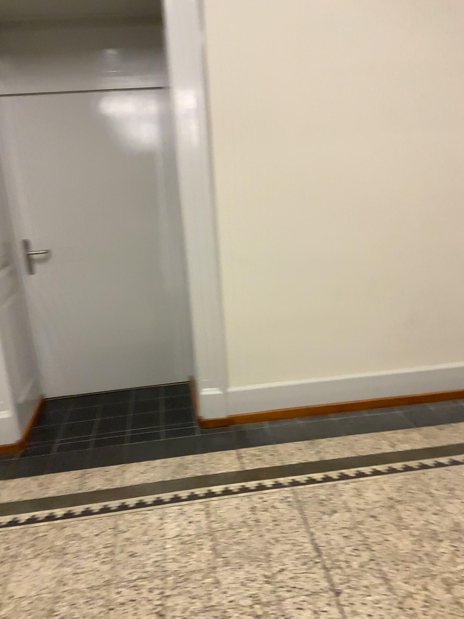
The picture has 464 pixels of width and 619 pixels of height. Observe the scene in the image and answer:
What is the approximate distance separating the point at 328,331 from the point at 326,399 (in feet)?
1.40

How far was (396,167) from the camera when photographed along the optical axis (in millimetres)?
2832

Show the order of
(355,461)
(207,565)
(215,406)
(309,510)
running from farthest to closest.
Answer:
(215,406) → (355,461) → (309,510) → (207,565)

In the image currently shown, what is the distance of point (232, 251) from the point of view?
2.84 meters

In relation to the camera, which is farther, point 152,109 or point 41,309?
point 41,309

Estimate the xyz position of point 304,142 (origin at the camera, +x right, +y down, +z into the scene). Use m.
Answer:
(0.39, -0.85, 2.73)

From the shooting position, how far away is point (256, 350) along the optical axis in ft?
9.86

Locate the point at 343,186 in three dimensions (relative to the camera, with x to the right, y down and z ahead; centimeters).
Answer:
(62, -64, 283)

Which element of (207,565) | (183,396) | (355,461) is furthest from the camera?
(183,396)

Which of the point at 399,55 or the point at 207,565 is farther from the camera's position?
the point at 399,55

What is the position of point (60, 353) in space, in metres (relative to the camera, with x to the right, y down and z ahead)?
(-1.17, 0.34, 3.51)

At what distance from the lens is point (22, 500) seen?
2451 millimetres

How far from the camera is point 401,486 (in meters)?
2.39

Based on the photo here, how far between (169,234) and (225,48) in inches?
46.2

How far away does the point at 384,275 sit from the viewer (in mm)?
3000

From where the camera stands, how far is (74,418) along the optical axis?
10.6ft

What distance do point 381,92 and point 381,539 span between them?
2.18 metres

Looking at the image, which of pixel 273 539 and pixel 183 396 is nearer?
pixel 273 539

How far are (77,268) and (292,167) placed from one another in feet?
5.15

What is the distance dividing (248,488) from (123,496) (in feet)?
1.97

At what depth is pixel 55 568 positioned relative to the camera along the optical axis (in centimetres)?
203

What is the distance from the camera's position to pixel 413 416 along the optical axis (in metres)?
3.01

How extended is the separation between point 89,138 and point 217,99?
98 centimetres
